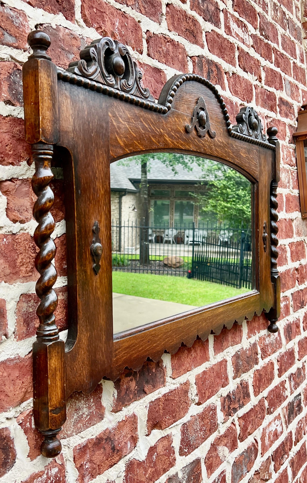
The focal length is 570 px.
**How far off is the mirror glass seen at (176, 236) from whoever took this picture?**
97.2 centimetres, roughly.

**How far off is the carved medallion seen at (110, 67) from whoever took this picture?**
80.8 centimetres, roughly.

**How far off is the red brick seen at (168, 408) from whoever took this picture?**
97.1 centimetres, roughly.

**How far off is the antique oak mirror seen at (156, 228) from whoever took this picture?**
92.6 centimetres, roughly.

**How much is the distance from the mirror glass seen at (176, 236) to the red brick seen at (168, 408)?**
My estimate is 29.1 centimetres.

